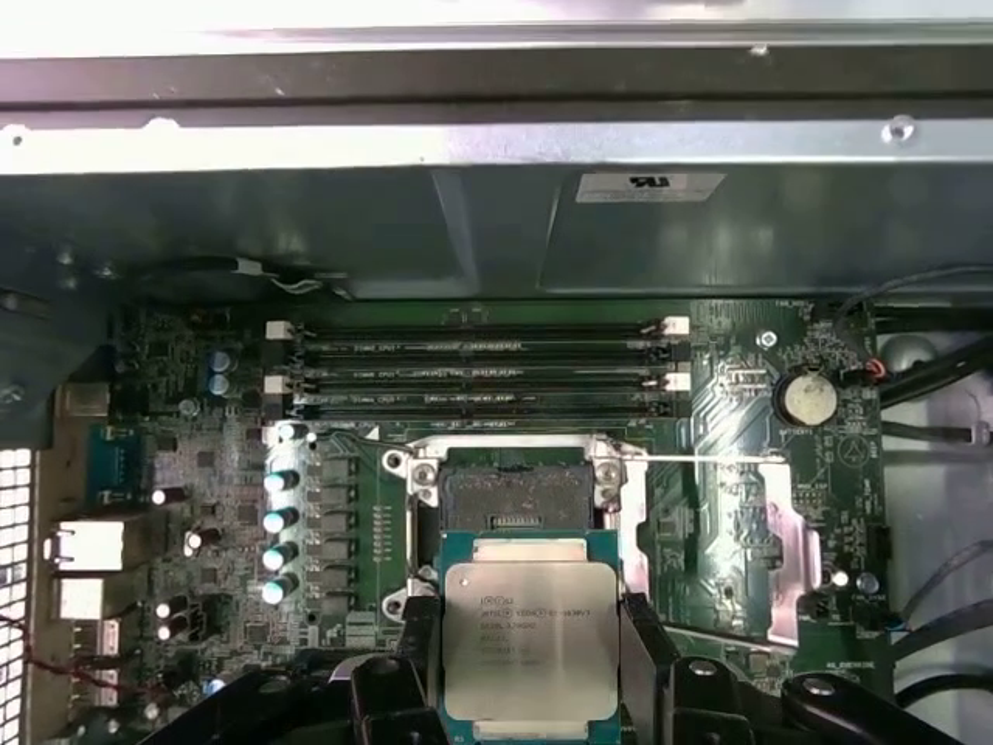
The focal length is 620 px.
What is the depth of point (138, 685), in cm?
23.0
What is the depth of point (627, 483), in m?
0.236
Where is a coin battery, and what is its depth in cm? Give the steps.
Position in the image: (807, 398)
Opposite edges: (775, 398), (837, 398)
Size in the image = 837 − 775 = 62 px
True size ≈ 2.3 cm
Distance = focal length × true size / size in the image = 620 × 2.3 / 62 = 23.0 cm
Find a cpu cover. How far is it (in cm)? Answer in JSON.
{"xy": [793, 547], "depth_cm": 18.9}
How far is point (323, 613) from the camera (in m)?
0.235
